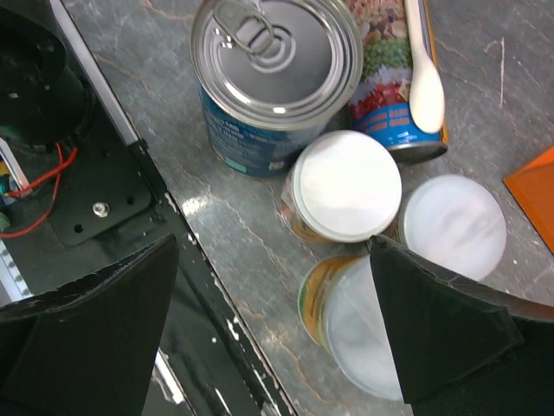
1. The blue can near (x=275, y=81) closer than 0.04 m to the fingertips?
no
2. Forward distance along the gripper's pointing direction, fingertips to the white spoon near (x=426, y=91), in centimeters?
roughly 11.0 cm
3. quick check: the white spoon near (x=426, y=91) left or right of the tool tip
right
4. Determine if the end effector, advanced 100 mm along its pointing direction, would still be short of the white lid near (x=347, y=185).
no
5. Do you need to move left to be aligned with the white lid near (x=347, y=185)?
no
